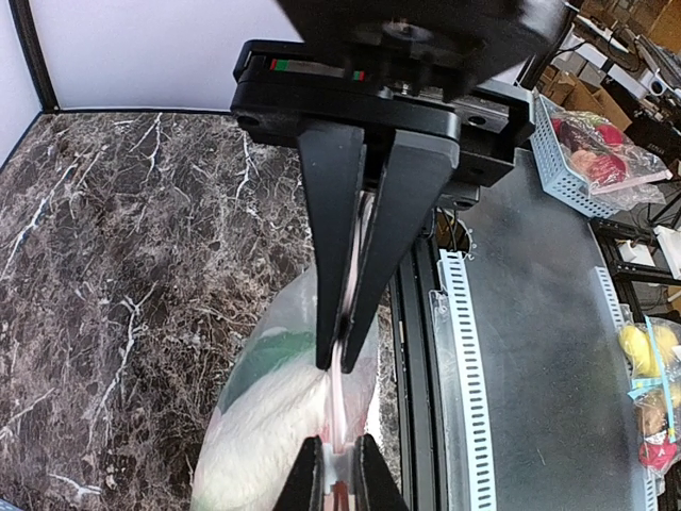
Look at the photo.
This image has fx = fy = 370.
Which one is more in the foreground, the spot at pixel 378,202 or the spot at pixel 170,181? The spot at pixel 378,202.
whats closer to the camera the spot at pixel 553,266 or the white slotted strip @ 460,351 The white slotted strip @ 460,351.
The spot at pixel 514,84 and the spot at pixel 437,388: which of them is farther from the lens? The spot at pixel 514,84.
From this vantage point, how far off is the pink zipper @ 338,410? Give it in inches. About 4.0 inches.
